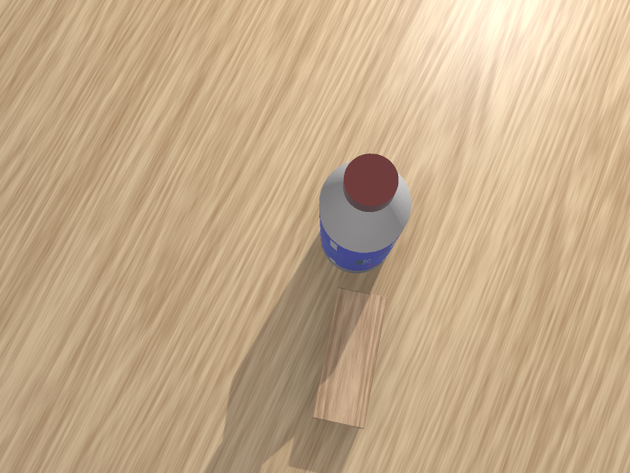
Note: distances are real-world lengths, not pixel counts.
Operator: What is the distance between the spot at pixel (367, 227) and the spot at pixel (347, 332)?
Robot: 11 centimetres
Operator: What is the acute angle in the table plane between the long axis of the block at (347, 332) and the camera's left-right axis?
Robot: 78°
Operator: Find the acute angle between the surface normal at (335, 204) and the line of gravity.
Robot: 63°
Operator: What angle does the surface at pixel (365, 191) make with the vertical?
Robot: 90°
